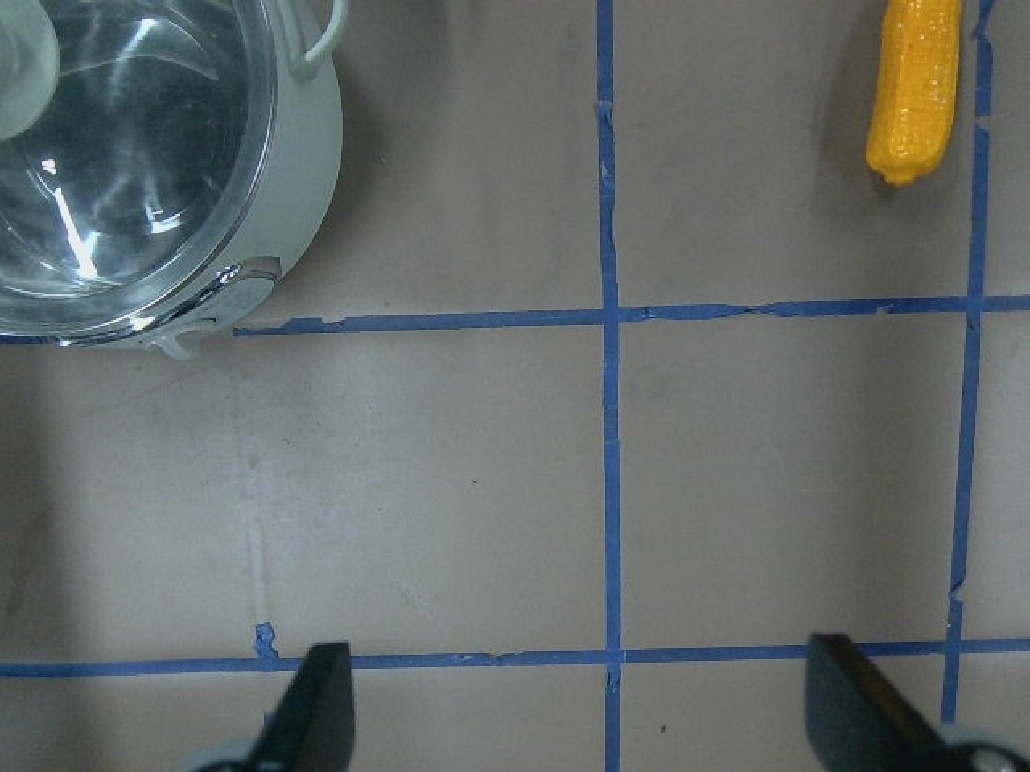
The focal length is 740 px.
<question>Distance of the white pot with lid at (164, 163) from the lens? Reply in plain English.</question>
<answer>The white pot with lid at (164, 163) has a depth from the camera of 423 millimeters.</answer>
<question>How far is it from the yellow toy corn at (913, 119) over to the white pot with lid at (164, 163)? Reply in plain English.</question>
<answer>distance from the yellow toy corn at (913, 119) to the white pot with lid at (164, 163) is roughly 432 millimeters</answer>
